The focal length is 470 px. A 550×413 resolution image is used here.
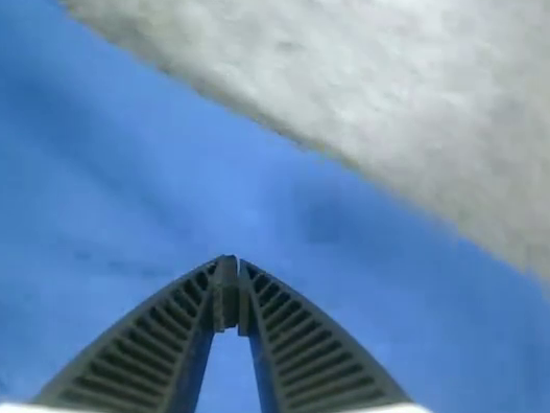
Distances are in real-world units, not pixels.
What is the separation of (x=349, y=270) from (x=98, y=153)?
0.309ft

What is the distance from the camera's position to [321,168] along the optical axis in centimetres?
16.3

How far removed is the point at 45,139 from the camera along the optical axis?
0.146 meters

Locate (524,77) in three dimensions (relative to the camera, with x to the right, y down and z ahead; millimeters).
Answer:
(87, -45, 165)

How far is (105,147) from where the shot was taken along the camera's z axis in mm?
147

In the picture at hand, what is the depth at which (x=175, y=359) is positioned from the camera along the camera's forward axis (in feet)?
0.305

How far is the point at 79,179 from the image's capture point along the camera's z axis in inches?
5.83

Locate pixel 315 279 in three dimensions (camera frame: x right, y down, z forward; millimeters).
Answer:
(15, 26, 170)

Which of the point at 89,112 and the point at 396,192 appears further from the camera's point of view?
the point at 396,192

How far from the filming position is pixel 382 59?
16.2cm

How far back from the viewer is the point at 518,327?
177mm

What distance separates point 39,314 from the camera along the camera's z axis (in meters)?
0.154

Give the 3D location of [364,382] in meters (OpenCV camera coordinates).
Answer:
(0.016, 0.032, 0.087)

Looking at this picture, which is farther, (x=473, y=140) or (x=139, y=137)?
(x=473, y=140)

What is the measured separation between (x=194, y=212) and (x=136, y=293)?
1.29 inches

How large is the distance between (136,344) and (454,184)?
4.89 inches

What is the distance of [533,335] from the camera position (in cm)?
17.7

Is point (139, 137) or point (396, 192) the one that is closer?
point (139, 137)

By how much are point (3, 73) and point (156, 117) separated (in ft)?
0.157

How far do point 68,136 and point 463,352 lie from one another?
157 millimetres

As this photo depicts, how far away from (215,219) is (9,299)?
0.071m
